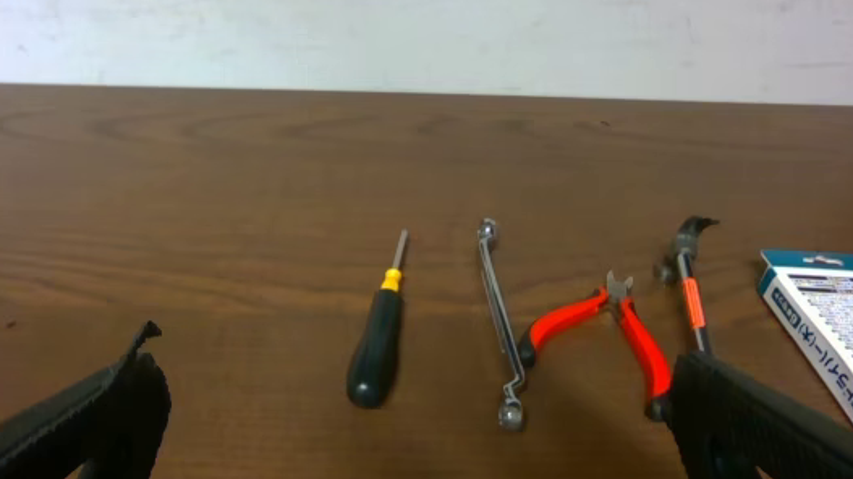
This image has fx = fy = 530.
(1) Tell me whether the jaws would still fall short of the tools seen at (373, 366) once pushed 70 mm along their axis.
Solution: Yes.
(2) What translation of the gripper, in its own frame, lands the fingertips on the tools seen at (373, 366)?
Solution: 22 mm to the left, then 122 mm down, then 143 mm forward.
